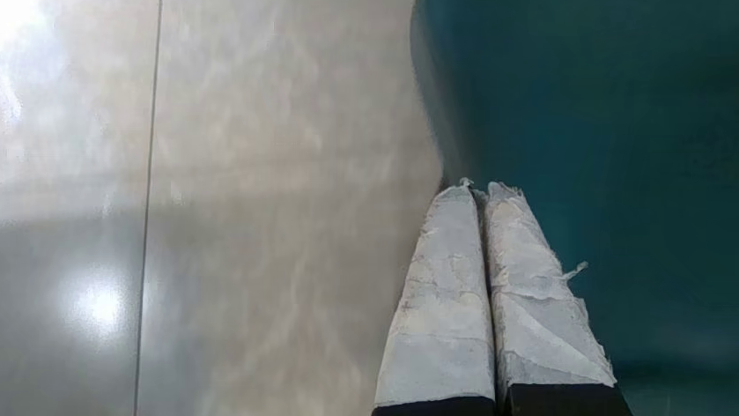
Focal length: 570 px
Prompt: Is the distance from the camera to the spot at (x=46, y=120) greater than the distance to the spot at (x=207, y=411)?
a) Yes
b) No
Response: a) Yes

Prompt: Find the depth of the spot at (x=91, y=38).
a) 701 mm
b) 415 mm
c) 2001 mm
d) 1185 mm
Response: d) 1185 mm

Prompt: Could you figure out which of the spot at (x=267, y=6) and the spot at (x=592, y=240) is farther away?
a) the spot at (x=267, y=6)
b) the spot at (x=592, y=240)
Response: a) the spot at (x=267, y=6)

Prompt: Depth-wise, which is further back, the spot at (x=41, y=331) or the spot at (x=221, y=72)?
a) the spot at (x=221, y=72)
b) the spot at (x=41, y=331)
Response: a) the spot at (x=221, y=72)

